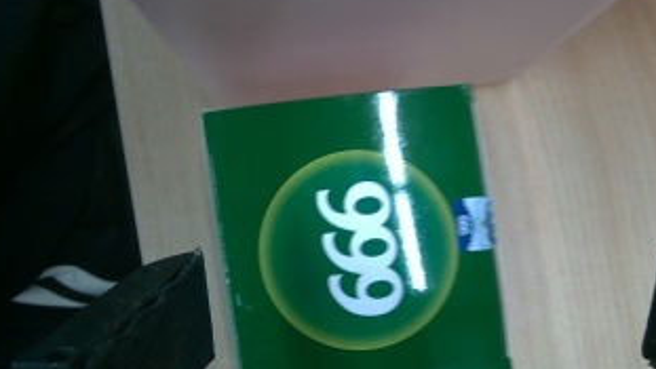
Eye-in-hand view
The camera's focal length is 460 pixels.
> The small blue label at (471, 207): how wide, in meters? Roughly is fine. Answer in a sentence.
The real-world width of the small blue label at (471, 207) is close to 0.01 meters.
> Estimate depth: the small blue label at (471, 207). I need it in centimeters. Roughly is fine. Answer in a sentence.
Along the camera's viewing axis, the small blue label at (471, 207) is 13 centimeters out.
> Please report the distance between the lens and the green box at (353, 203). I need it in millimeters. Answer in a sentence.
The green box at (353, 203) appears at a camera distance of 126 millimeters.
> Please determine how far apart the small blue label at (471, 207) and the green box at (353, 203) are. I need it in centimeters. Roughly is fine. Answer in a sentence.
Measured point to point, the small blue label at (471, 207) and the green box at (353, 203) are 3 centimeters apart.
